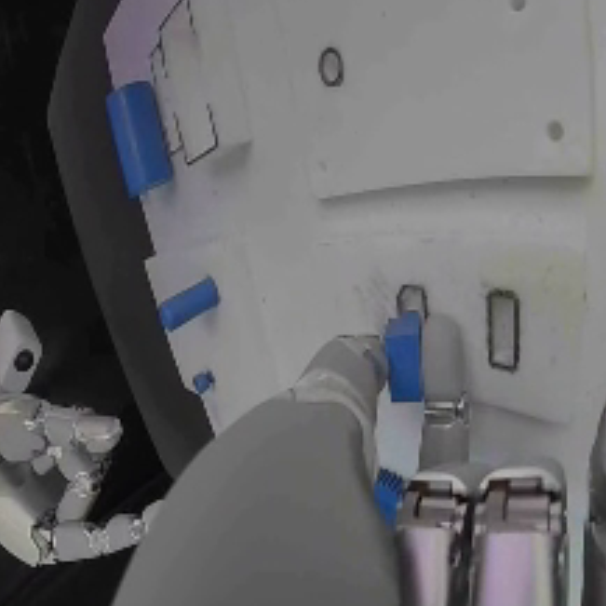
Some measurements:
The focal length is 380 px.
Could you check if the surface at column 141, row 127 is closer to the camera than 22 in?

yes

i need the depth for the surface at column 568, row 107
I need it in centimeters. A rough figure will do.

8 cm

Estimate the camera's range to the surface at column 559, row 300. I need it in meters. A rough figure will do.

0.10 m

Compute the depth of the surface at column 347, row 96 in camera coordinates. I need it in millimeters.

137 mm

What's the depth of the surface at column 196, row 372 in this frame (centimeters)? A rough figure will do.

32 cm

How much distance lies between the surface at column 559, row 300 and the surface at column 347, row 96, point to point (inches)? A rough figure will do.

4 in

